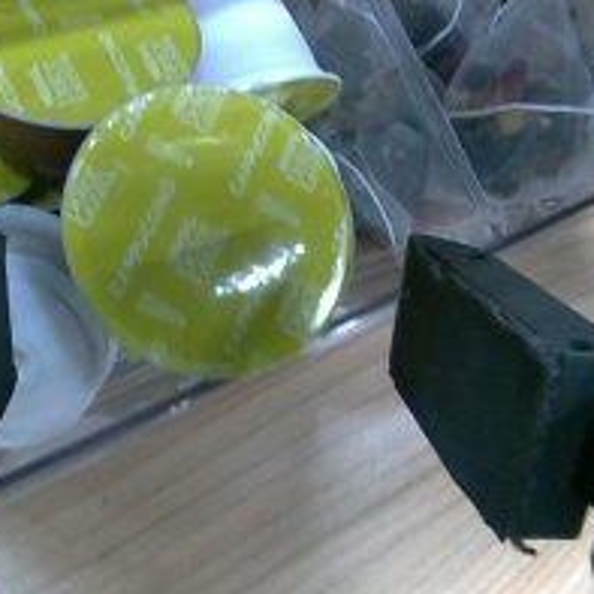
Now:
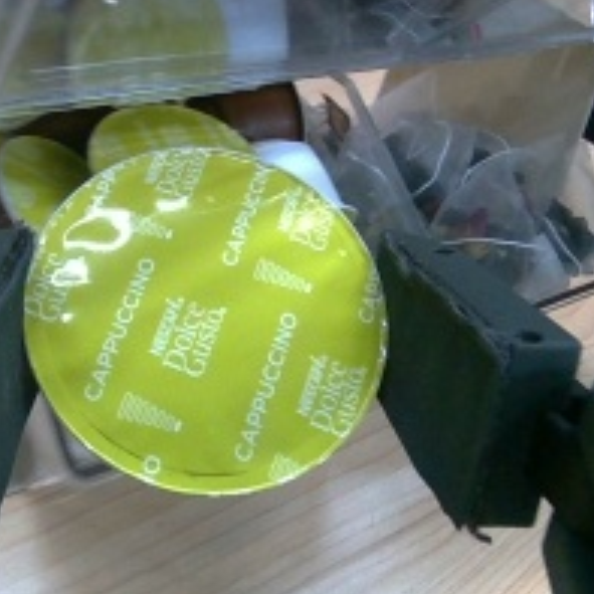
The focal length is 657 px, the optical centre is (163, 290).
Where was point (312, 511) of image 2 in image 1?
[298, 467]
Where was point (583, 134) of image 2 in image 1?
out of view
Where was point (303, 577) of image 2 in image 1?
[285, 554]
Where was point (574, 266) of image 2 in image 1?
out of view
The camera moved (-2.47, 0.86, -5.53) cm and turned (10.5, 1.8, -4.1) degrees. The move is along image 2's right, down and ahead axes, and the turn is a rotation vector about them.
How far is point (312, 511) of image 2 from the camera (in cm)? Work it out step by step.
Same point in image 1: (298, 467)
Lens distortion: small
Corrected for the turn = (298, 467) rotated by (-10.5, -1.8, 4.1) degrees = (267, 612)
Shift in y = 612 - 511 = 101 px
Pixels from centre = 612 - 290 = 322 px
Depth = (focal length * move down - pixels from centre * move ahead) / shift = (657 * 0.86 - 322 * (-5.53)) / 101 = (565.02 - (-1780.66)) / 101 = 2345.68 / 101 = 23.2 cm
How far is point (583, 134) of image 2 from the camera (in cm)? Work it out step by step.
Same point in image 1: out of view, so can't triangulate
Depth by eye: about 27.6 cm
